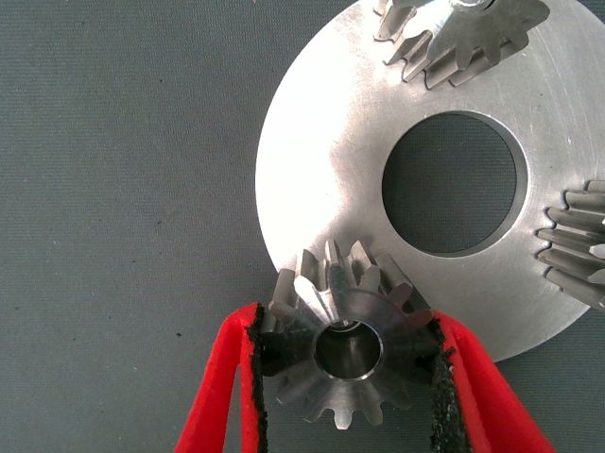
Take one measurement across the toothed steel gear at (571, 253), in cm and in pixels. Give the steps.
True span ≈ 3.4 cm
Endpoints: (571, 191), (571, 295)
Apparent span = 295 − 191 = 104 px
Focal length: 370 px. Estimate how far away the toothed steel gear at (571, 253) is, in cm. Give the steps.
Distance from the camera = focal length × true span / apparent span = 370 × 3.4 / 104 = 12.1 cm
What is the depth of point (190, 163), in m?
0.129
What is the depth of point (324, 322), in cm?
8.2
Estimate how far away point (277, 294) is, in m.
0.088
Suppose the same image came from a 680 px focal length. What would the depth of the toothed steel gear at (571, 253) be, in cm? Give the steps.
Distance from the camera = focal length × true span / apparent span = 680 × 3.4 / 104 = 22.2 cm
